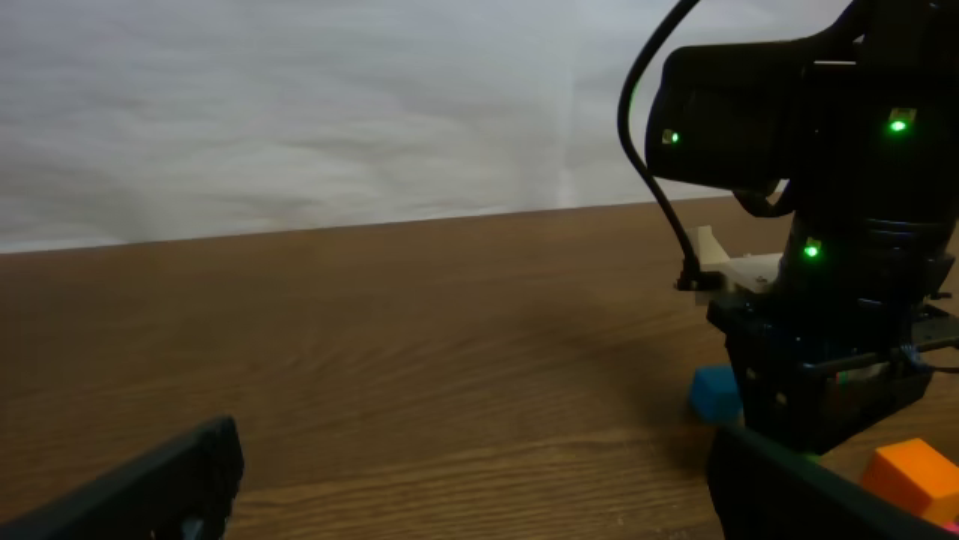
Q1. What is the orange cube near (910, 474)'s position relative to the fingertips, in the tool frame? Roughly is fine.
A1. Right by 207 millimetres, down by 118 millimetres and forward by 108 millimetres.

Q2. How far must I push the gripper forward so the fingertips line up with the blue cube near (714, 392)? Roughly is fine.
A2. Approx. 196 millimetres.

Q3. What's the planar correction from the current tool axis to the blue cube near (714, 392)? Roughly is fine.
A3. Right by 154 millimetres and down by 145 millimetres.

